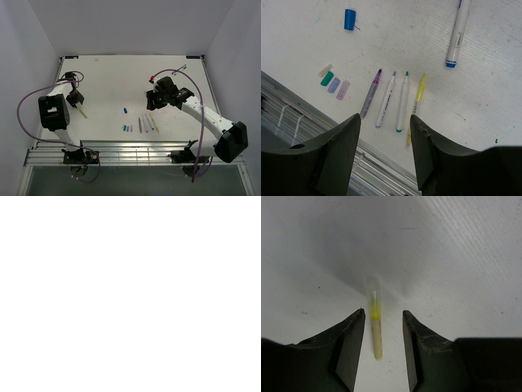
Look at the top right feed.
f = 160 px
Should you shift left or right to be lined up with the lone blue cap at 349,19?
left
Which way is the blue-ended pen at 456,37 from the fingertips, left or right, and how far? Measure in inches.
right: 4
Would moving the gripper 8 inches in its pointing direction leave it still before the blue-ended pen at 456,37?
No
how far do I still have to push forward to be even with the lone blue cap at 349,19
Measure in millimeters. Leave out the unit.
187
